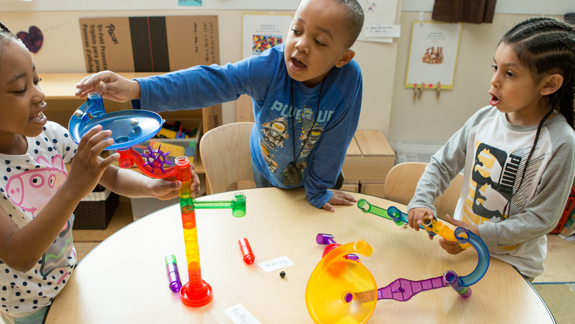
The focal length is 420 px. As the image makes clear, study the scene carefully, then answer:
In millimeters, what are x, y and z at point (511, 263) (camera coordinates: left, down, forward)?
(-635, 287, 1248)

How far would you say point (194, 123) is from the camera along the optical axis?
8.51 ft

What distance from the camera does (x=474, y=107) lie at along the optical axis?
278 centimetres

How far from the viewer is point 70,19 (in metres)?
2.32

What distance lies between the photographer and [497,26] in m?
2.55

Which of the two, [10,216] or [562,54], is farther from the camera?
[562,54]

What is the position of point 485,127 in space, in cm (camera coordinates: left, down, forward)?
(-62, -11, 136)

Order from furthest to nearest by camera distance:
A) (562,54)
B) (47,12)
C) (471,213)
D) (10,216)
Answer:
(47,12), (471,213), (562,54), (10,216)

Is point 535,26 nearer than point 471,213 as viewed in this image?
Yes

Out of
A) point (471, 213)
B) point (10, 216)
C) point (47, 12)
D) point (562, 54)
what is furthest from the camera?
point (47, 12)

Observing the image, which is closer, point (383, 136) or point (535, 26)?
point (535, 26)

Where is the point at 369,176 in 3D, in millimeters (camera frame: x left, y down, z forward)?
(-468, 79, 2449)

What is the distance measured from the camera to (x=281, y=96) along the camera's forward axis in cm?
131

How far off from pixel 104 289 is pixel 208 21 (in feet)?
5.80

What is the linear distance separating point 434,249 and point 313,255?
1.12 ft

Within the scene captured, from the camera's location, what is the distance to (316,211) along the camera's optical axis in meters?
1.36

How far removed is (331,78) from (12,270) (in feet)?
3.24

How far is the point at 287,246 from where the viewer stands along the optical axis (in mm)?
1189

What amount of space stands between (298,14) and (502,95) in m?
0.61

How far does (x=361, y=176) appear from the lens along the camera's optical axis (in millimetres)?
2445

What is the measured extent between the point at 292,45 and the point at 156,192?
545 mm

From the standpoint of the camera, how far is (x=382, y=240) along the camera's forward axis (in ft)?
4.06

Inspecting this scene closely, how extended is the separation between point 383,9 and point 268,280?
1837mm
